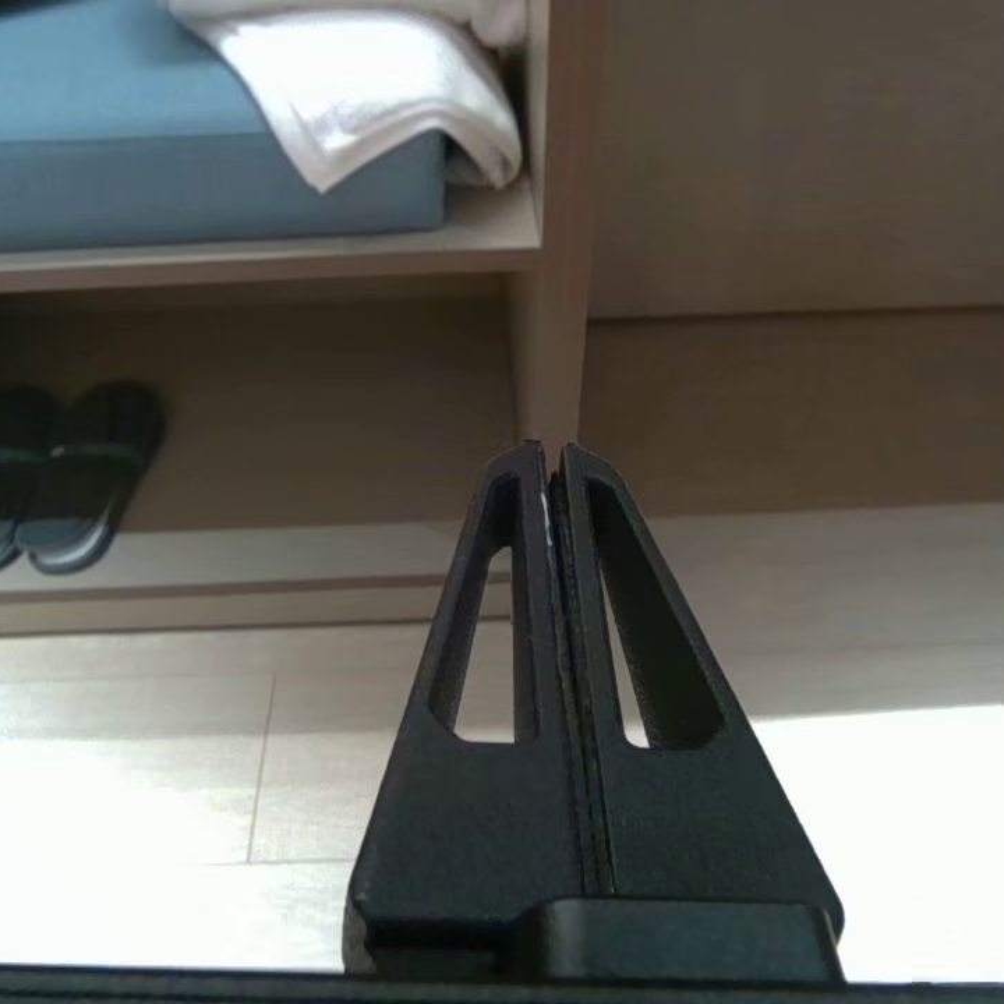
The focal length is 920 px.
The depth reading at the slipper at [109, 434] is 39.8 inches.
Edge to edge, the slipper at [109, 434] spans 3.9 inches.
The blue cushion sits 24.6 inches from the camera.
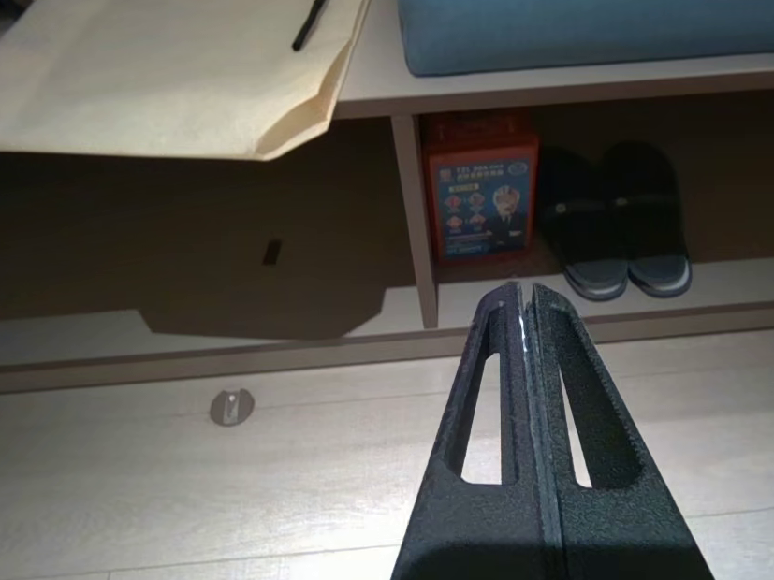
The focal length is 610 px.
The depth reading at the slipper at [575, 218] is 33.5 inches.
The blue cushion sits 19.4 inches from the camera.
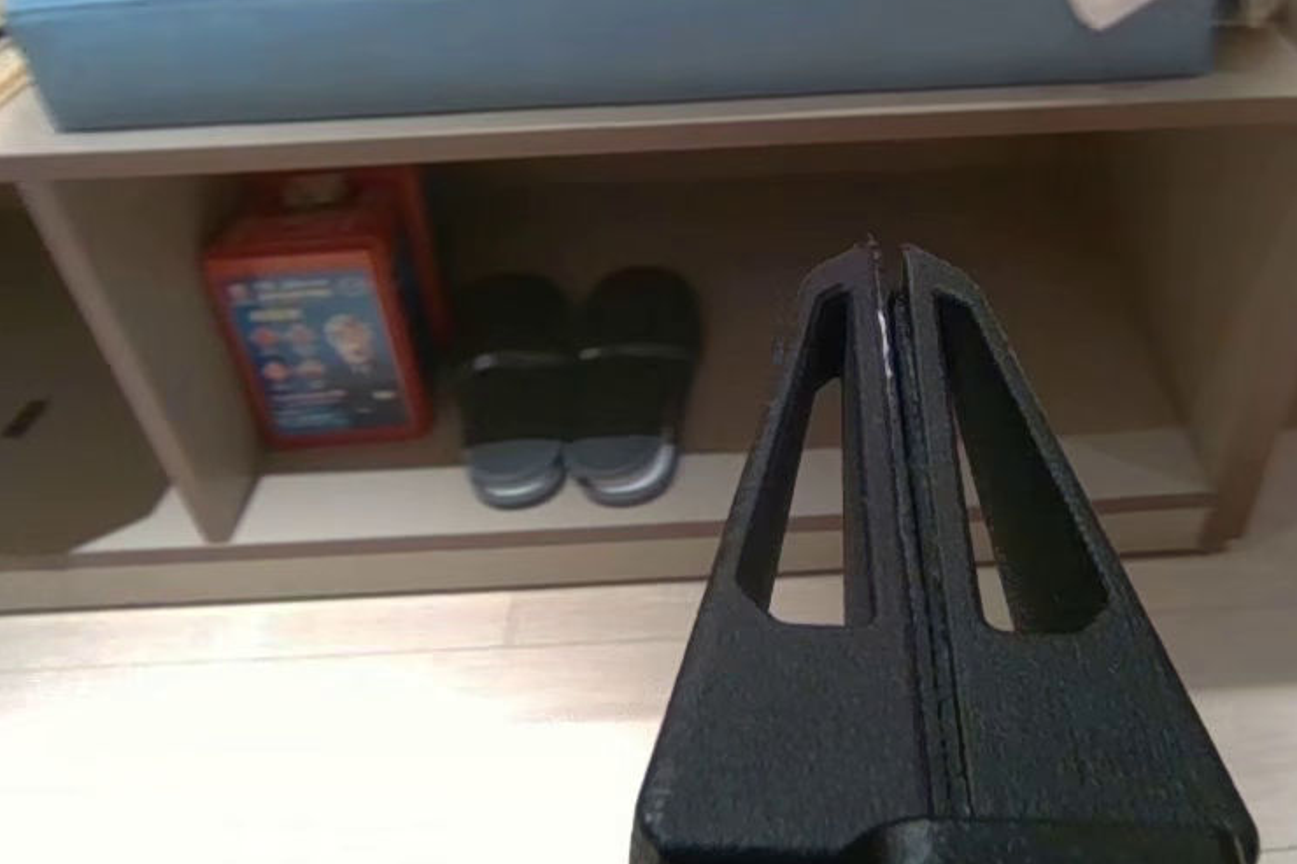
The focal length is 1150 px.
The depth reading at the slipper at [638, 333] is 40.3 inches.
